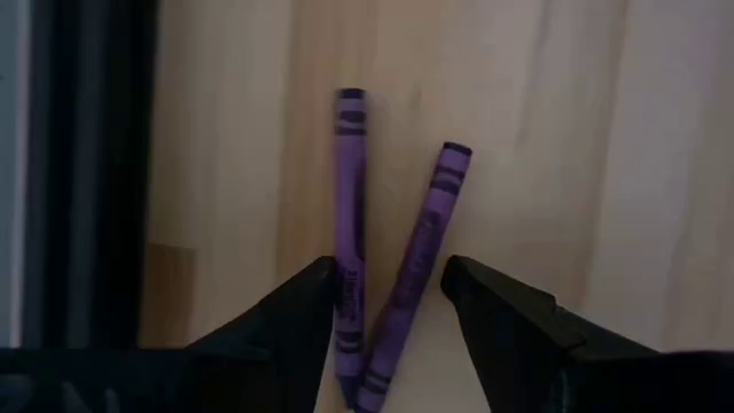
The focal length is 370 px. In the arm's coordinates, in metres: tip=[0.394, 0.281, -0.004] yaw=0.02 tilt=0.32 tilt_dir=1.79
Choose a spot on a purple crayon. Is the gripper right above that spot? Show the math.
Purple crayon: pixel (416, 267)
Going straight down, the gripper lands at: (404, 274)
Error right in the image ≈ 0.002 m
Error up in the image ≈ 0.005 m
Image right, in the arm's axes = (cos(yaw), sin(yaw)) = (cos(0.02), sin(0.02)) = (1.000, 0.020)
Image up, in the arm's axes = (-sin(yaw), cos(yaw)) = (-0.020, 1.000)
Move = error right · image right + error up · image up = 0.002 · (1.000, 0.020) + 0.005 · (-0.020, 1.000) = (0.002, 0.005) m
New position = tip + move = (0.394, 0.281) + (0.002, 0.005) = (0.396, 0.286) m
Distance to move = √(0.002² + 0.005²) = 0.005 m
Lined up (within 0.02 m)? 0.005 < 0.02, so yes
